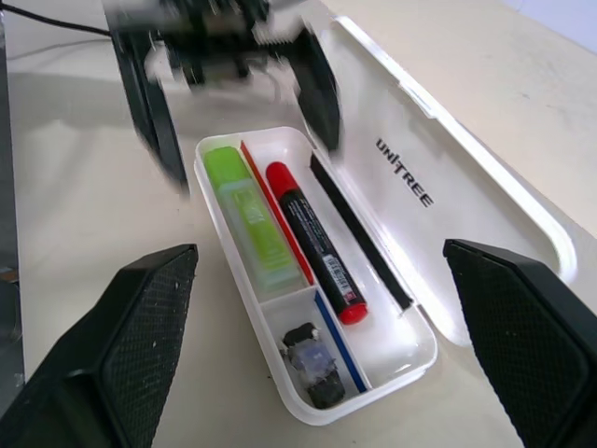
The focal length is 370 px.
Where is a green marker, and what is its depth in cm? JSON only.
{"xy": [264, 247], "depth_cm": 21.6}
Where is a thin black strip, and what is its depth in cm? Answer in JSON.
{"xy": [357, 231], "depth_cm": 25.0}
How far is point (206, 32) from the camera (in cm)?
18.5
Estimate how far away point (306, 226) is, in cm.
22.8
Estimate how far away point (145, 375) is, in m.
0.068
